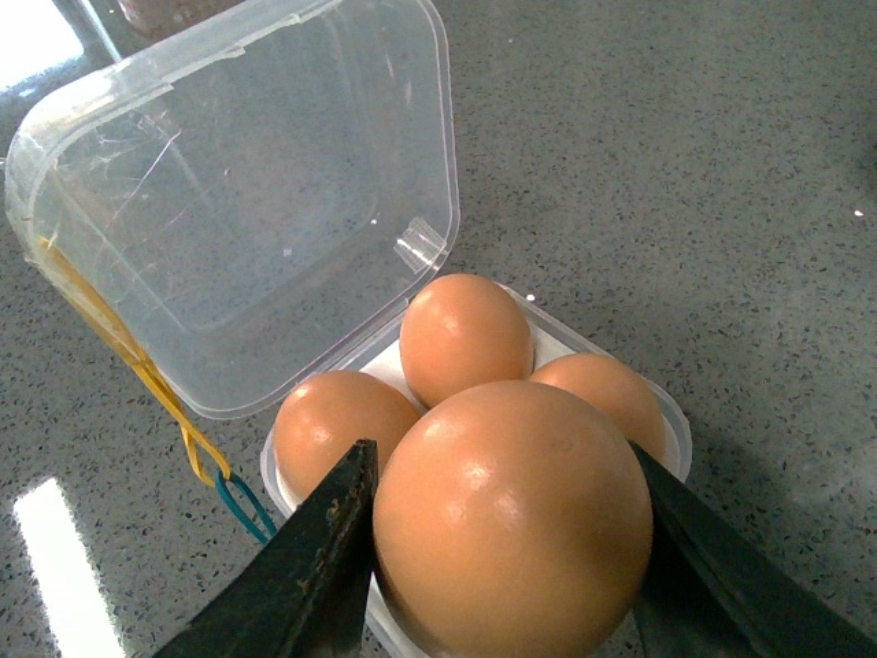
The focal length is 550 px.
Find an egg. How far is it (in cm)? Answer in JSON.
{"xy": [463, 335], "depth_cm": 15.3}
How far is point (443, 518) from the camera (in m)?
0.073
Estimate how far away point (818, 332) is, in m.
0.198
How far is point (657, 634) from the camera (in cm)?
8.0
